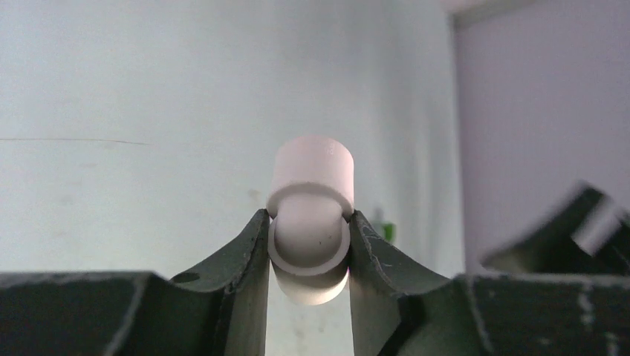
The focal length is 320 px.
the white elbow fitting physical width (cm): 2.8
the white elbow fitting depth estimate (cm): 12.3
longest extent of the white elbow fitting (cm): 6.9
